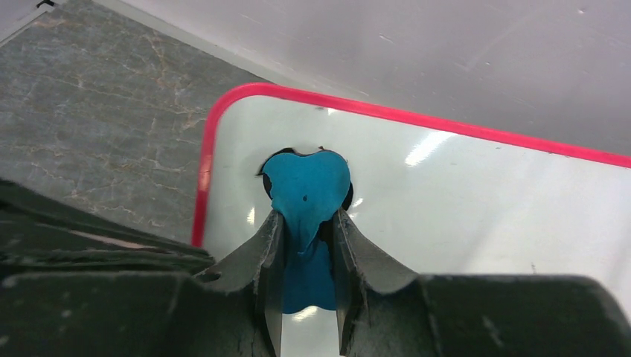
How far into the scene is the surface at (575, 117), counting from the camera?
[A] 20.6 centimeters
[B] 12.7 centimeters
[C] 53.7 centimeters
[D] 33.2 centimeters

[D] 33.2 centimeters

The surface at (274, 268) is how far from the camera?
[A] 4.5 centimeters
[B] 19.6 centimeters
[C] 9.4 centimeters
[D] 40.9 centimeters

[C] 9.4 centimeters

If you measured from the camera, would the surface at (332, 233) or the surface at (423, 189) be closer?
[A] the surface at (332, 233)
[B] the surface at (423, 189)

[A] the surface at (332, 233)

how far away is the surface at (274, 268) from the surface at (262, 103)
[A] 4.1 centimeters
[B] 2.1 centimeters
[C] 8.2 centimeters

[C] 8.2 centimeters

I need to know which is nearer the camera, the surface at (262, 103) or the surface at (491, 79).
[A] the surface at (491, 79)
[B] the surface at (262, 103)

[B] the surface at (262, 103)

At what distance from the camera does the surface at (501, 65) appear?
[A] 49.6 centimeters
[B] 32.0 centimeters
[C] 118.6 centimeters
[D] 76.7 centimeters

[B] 32.0 centimeters

